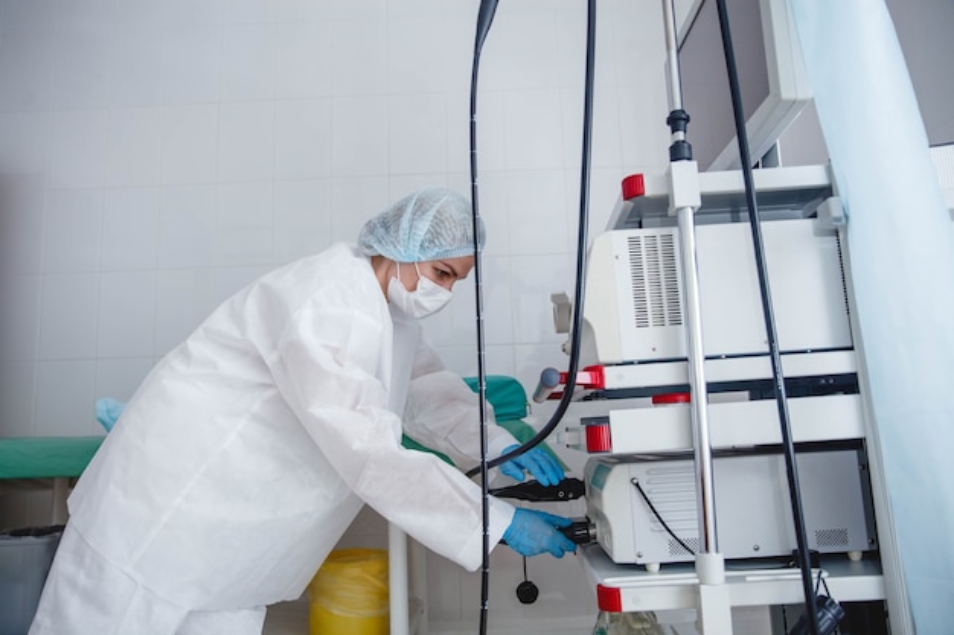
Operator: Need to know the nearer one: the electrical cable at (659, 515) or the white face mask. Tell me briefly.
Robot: Going with the electrical cable.
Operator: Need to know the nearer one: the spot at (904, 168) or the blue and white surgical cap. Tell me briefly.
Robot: Going with the spot at (904, 168).
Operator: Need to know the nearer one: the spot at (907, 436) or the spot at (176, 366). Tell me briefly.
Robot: Going with the spot at (907, 436).
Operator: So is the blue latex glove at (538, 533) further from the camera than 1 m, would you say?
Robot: yes
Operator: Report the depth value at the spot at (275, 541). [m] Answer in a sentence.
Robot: I'd estimate 1.57 m.
